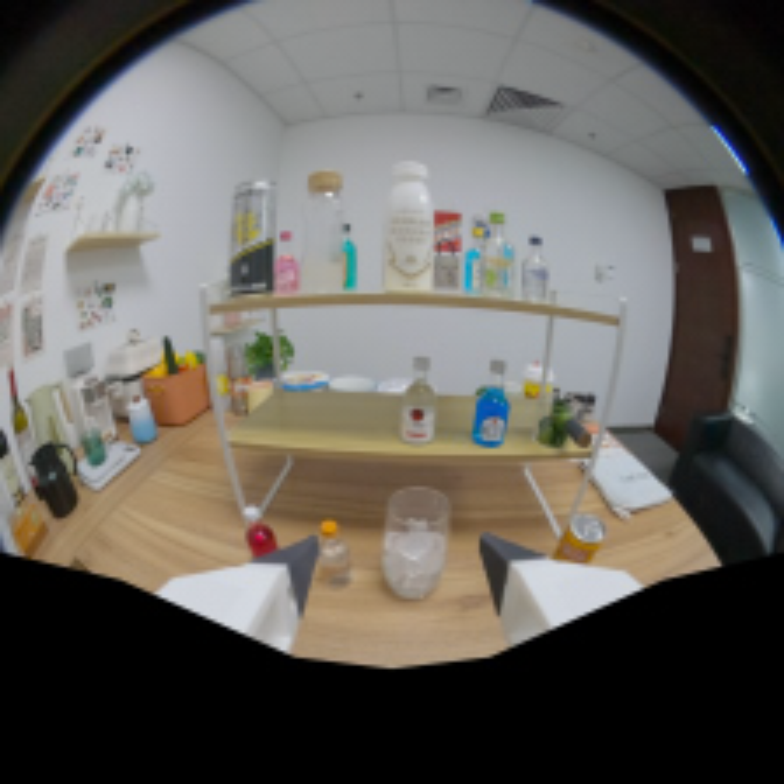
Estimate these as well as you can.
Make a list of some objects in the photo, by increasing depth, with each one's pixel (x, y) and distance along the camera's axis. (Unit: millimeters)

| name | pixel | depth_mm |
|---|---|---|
| yellow beverage can | [582, 537] | 265 |
| black and silver can | [253, 218] | 267 |
| glass jar with cork lid | [323, 204] | 269 |
| clear liquor bottle | [498, 264] | 277 |
| white bottle | [407, 257] | 277 |
| small bottle with orange cap | [334, 554] | 300 |
| red bottle | [260, 540] | 309 |
| clear glass with ice | [418, 519] | 328 |
| blue liquor bottle | [491, 407] | 329 |
| white bottle | [418, 414] | 334 |
| white bottle | [533, 271] | 368 |
| two-tier wooden shelf rack | [285, 425] | 393 |
| orange box | [180, 397] | 680 |

